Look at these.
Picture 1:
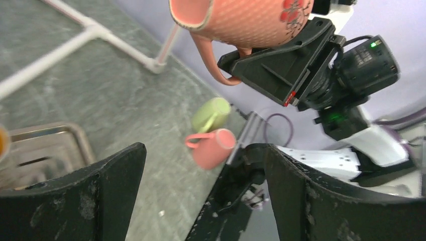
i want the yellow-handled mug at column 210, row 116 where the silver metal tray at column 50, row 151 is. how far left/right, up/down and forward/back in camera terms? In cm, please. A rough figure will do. Left 30 cm, down 7 cm, back 16 cm.
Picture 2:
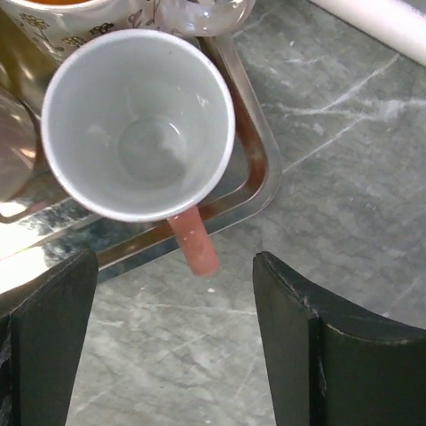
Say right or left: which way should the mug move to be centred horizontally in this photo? Right.
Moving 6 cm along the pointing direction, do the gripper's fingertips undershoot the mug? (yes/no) Yes.
